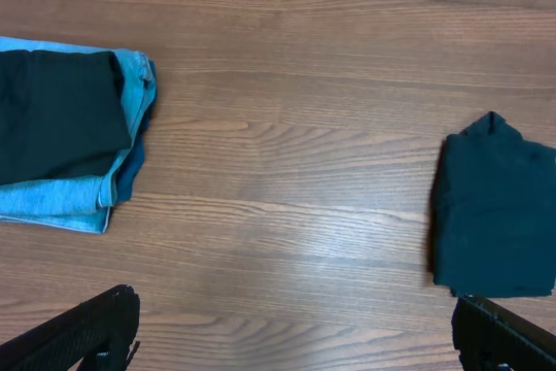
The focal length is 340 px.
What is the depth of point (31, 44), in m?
0.49
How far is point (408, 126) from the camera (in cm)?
52.0
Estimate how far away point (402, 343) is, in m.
0.45
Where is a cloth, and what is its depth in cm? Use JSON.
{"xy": [33, 201], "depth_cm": 42.1}
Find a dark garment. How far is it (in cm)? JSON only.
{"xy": [48, 132], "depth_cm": 39.5}
